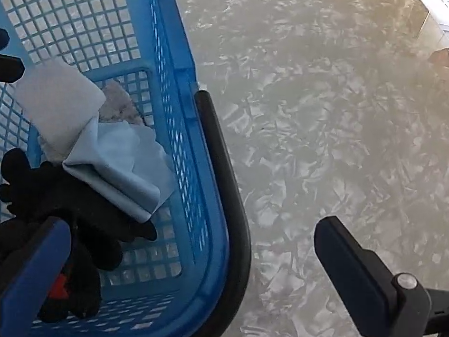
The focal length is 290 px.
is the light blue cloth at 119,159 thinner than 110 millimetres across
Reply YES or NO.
YES
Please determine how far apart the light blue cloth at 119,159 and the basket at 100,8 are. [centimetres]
Measured in 3D, the distance from the light blue cloth at 119,159 to the basket at 100,8 is 14.1 centimetres.
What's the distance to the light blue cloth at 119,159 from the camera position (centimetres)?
Seen from the camera, the light blue cloth at 119,159 lies at a depth of 20.0 centimetres.
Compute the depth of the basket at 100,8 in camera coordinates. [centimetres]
Along the camera's viewing axis, the basket at 100,8 is 23.8 centimetres out.
